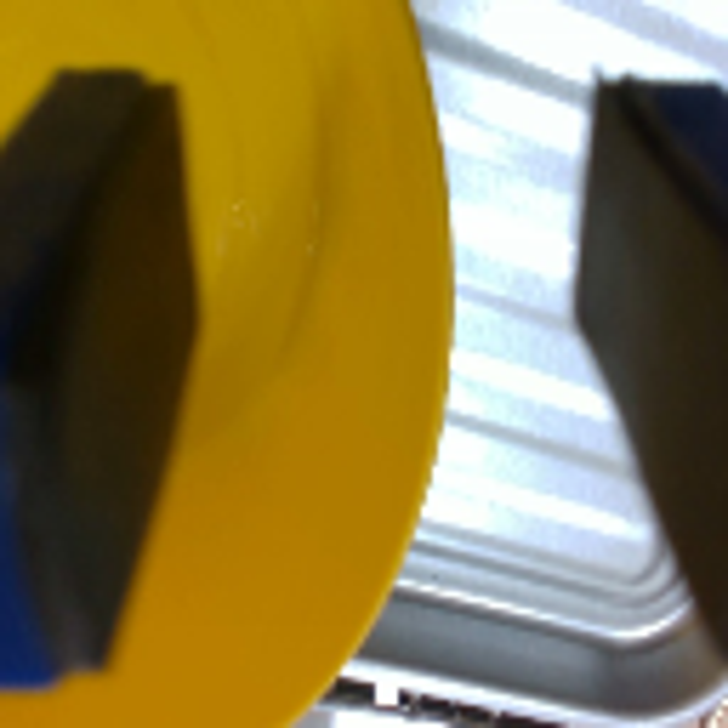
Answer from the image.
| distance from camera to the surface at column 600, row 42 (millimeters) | 219 |
